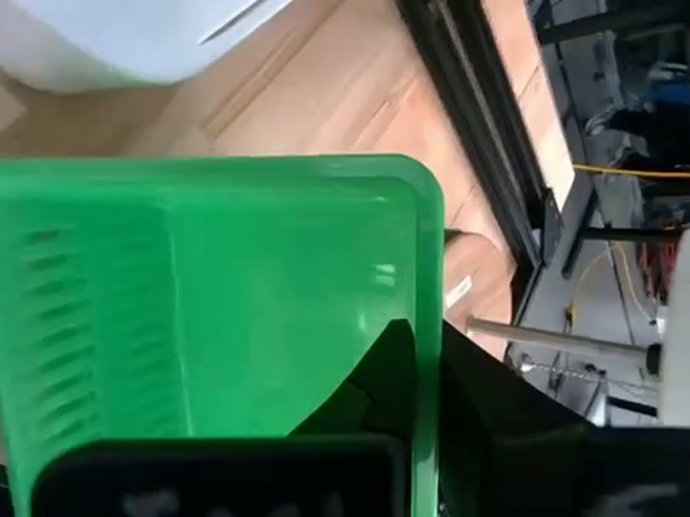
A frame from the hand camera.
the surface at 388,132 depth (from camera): 0.318 m
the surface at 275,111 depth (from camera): 0.253 m
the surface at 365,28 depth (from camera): 0.296 m
